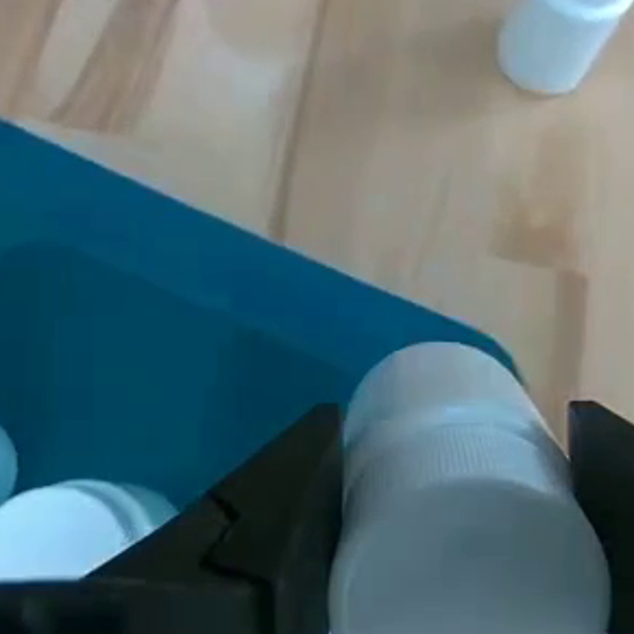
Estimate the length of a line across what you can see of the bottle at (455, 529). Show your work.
Physical span ≈ 3.0 cm
Opposite edges: (340, 529), (593, 529)
Span in pixels = 593 - 340 = 253 px
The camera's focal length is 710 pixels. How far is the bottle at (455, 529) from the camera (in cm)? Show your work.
Distance from the camera = focal length × physical span / span in pixels = 710 × 3.0 / 253 = 8.4 cm
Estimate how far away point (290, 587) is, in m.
0.069
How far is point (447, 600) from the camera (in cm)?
8.3
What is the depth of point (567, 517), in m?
0.082
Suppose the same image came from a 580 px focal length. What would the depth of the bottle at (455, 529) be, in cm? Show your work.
Distance from the camera = focal length × physical span / span in pixels = 580 × 3.0 / 253 = 6.9 cm
